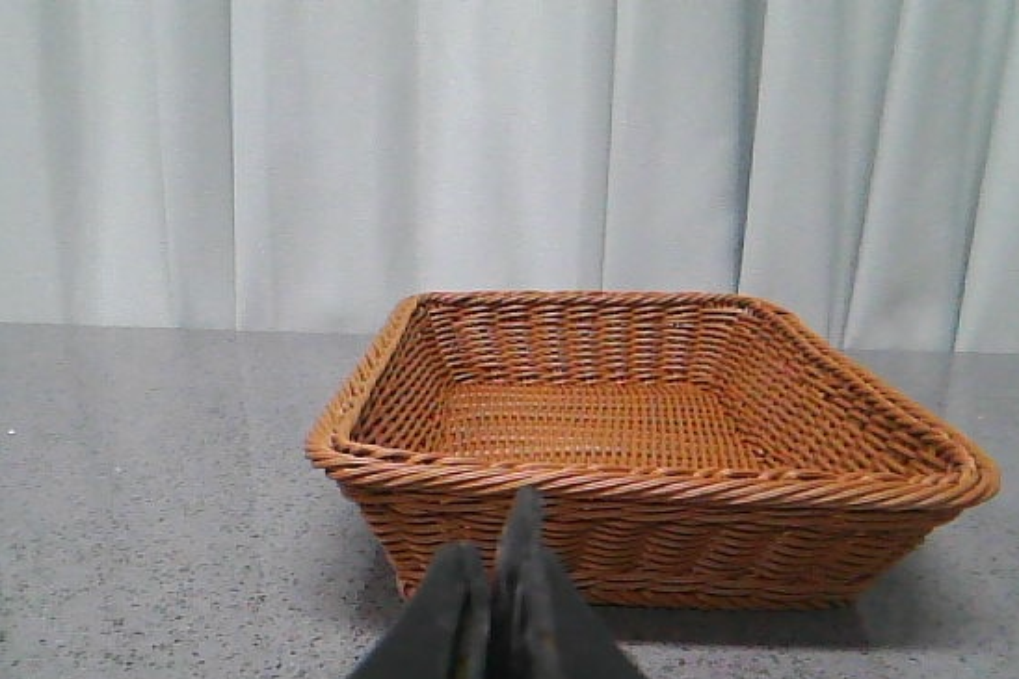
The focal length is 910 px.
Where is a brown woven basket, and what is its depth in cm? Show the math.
Location: (722, 493)
Edges: (309, 439), (988, 458)
Apparent size = sqrt((988 - 309)**2 + (458 - 439)**2) = 679 px
Actual size ~ 23.7 cm
Depth = focal length * actual size / apparent size = 910 * 23.7 / 679 = 31.8 cm
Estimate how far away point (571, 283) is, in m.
0.78
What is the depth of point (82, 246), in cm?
78.3
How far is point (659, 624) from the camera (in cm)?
33.5
